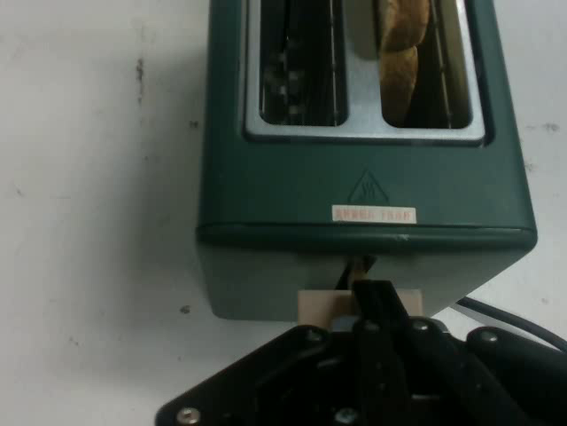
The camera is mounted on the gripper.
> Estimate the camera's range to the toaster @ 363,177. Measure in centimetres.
20.0 centimetres, roughly.
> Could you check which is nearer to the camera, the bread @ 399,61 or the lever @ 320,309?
The closer one is the lever.
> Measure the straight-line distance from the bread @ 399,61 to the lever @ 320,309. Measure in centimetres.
Close to 11.7 centimetres.
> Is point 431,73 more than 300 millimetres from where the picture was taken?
no
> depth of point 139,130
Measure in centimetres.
I'd say 37.9 centimetres.
